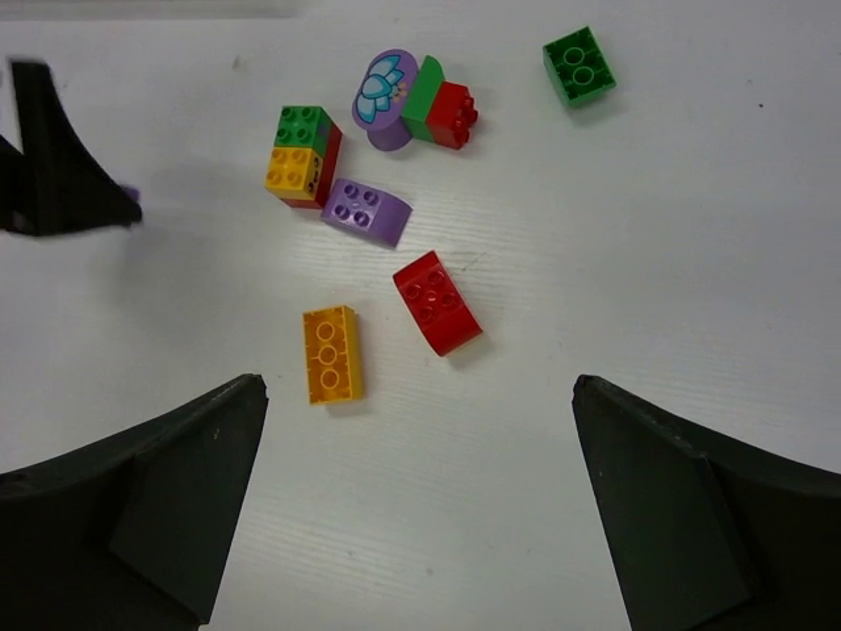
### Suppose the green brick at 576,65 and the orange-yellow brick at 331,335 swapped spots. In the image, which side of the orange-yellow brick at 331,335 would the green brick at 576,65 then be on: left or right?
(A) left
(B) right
A

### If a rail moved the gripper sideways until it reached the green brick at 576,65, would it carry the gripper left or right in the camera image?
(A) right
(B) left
A

